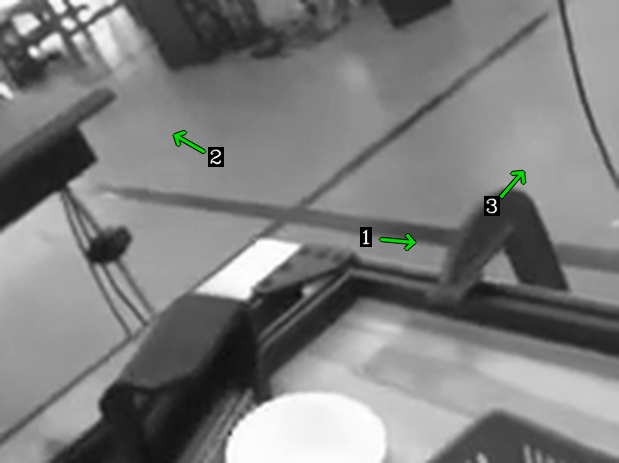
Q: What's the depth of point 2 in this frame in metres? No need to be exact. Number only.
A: 4.4
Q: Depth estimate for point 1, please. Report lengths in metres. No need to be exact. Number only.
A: 2.6
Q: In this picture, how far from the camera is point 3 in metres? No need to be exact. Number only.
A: 2.7
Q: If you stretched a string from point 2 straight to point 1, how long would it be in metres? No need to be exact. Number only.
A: 2.1
